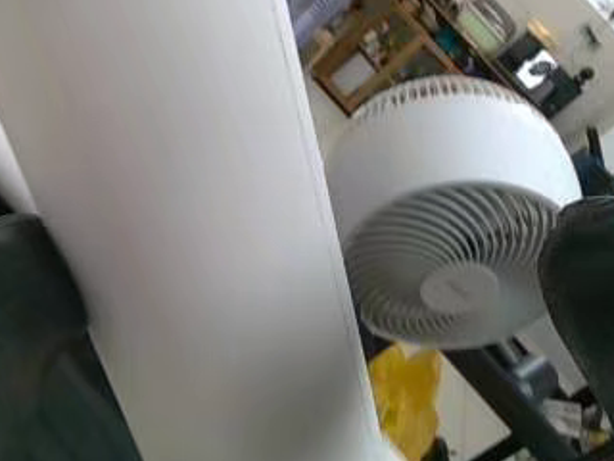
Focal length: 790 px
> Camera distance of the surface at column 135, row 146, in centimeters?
7.8 centimeters
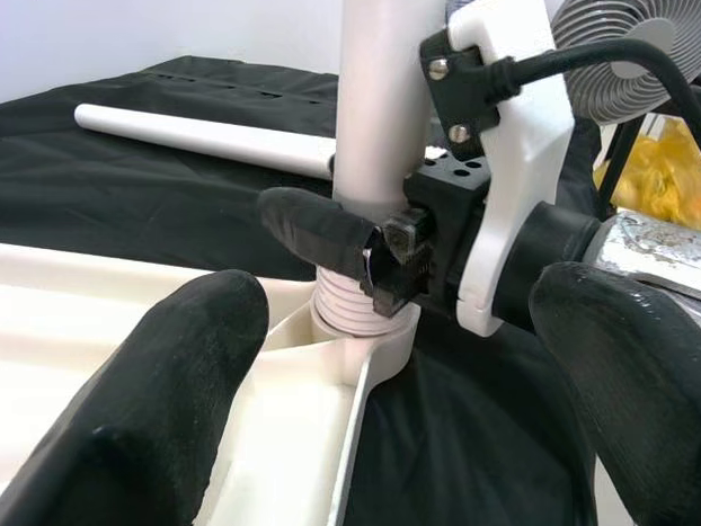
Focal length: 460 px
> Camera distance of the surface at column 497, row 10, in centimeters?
13.3 centimeters
